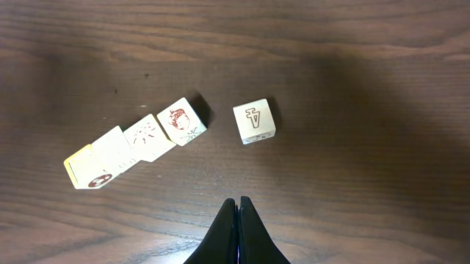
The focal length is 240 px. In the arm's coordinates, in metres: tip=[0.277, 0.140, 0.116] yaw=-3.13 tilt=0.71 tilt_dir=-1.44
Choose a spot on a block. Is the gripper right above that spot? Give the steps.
Block: pixel (253, 116)
Where the gripper would land: (247, 207)
Error right in the image: about 0.007 m
Error up in the image: about 0.074 m
Image right, in the arm's axes = (cos(yaw), sin(yaw)) = (cos(-3.13), sin(-3.13)) = (-1.000, -0.012)
Image up, in the arm's axes = (-sin(yaw), cos(yaw)) = (0.012, -1.000)
Move = error right * image right + error up * image up = 0.007 * (-1.000, -0.012) + 0.074 * (0.012, -1.000) = (-0.006, -0.074) m
Target = tip + move = (0.277, 0.140) + (-0.006, -0.074) = (0.271, 0.066) m
Length of the move = sqrt((-0.006)^2 + (-0.074)^2) = 0.074 m
Lined up (within 0.02 m)? 0.074 >= 0.02, so no
